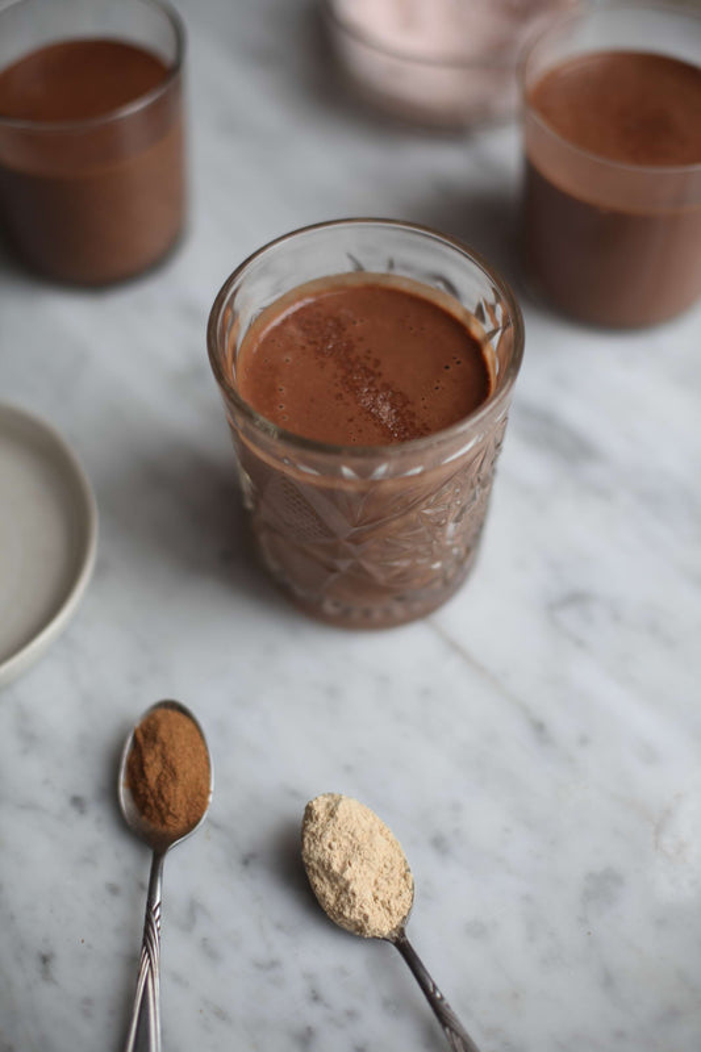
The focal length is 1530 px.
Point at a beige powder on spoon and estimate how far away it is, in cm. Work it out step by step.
Location: (355, 867)
Endpoints: (320, 796), (391, 934)
Size in the image = √((391 - 320)² + (934 - 796)²) = 155 px
Physical size ≈ 4.1 cm
Distance from the camera = focal length × physical size / size in the image = 1530 × 4.1 / 155 = 40.5 cm
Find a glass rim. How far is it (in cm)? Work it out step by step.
Location: (393, 446)
Endpoints: (209, 357), (522, 343)
Size in the image = √((522 - 209)² + (357 - 343)²) = 313 px
Physical size ≈ 8.2 cm
Distance from the camera = focal length × physical size / size in the image = 1530 × 8.2 / 313 = 40.1 cm
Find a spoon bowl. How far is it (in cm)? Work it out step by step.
Location: (126, 792)
Endpoints: (151, 850), (167, 698)
Size in the image = √((167 - 151)² + (850 - 698)²) = 153 px
Physical size ≈ 4.2 cm
Distance from the camera = focal length × physical size / size in the image = 1530 × 4.2 / 153 = 42.0 cm
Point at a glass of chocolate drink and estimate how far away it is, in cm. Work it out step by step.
Location: (366, 409)
Endpoints: (362, 220), (370, 626)
Size in the image = √((370 - 362)² + (626 - 220)²) = 406 px
Physical size ≈ 11.4 cm
Distance from the camera = focal length × physical size / size in the image = 1530 × 11.4 / 406 = 43.0 cm
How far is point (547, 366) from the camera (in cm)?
51.8
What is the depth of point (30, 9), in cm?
53.0
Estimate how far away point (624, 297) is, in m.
0.506
